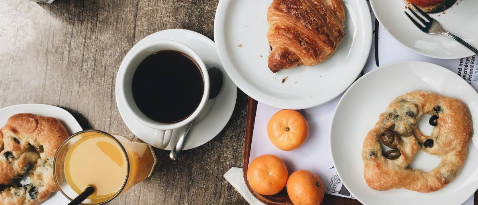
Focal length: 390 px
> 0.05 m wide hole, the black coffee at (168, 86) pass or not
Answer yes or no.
No
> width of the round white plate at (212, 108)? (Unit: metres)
Approximately 0.15 m.
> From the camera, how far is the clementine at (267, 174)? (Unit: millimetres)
It's about 473 mm away.
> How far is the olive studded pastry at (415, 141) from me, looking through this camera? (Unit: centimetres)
Depth: 47 cm.
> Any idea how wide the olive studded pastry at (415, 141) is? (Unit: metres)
That'd be about 0.15 m.
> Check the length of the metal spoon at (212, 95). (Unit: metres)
It's 0.13 m long.
